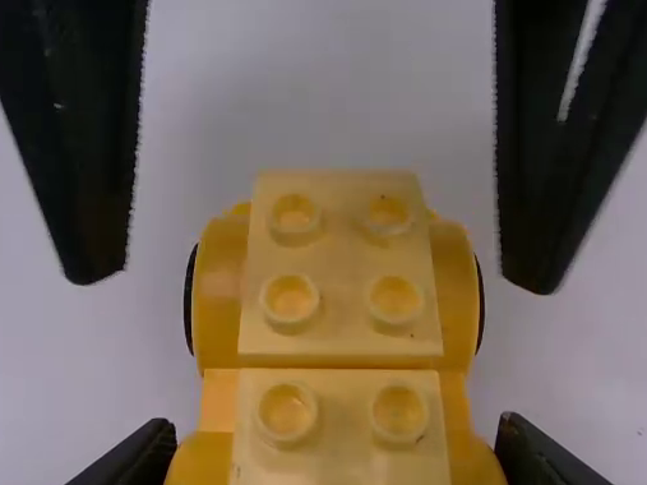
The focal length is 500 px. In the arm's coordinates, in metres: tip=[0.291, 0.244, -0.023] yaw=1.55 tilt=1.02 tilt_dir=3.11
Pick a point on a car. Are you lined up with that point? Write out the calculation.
Car: pixel (341, 333)
Spot straight below the gripper: (334, 444)
Gap right in the picture ≈ 0.002 m
Gap up in the picture ≈ 0.011 m
Picture right, in the arm's axes = (cos(yaw), sin(yaw)) = (cos(1.55), sin(1.55)) = (0.021, 1.000)
Picture up, in the arm's axes = (-sin(yaw), cos(yaw)) = (-1.000, 0.021)
Move = gap right × picture right + gap up × picture up = 0.002 × (0.021, 1.000) + 0.011 × (-1.000, 0.021) = (-0.011, 0.002) m
New position = tip + move = (0.291, 0.244) + (-0.011, 0.002) = (0.280, 0.246) m
Distance to move = √((-0.011)² + 0.002²) = 0.011 m
Lined up (within 0.02 m)? 0.011 < 0.02, so yes
